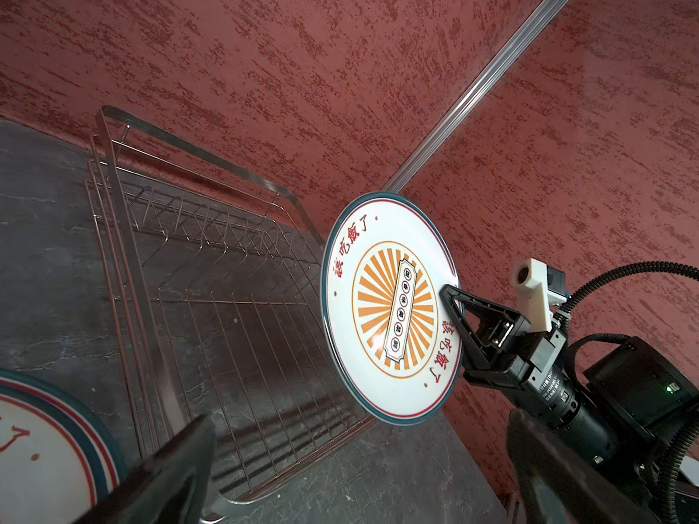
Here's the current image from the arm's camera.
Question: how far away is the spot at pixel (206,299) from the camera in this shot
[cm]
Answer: I'd say 40.1 centimeters.

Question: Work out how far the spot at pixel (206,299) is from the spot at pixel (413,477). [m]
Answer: Looks like 0.388 meters.

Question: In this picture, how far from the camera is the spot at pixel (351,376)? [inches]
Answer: Estimated at 8.0 inches.

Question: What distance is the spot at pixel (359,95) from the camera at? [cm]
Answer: 62.9 centimeters from the camera.

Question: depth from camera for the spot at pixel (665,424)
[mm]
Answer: Approximately 244 millimeters.

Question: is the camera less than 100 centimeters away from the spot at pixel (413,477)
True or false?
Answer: true

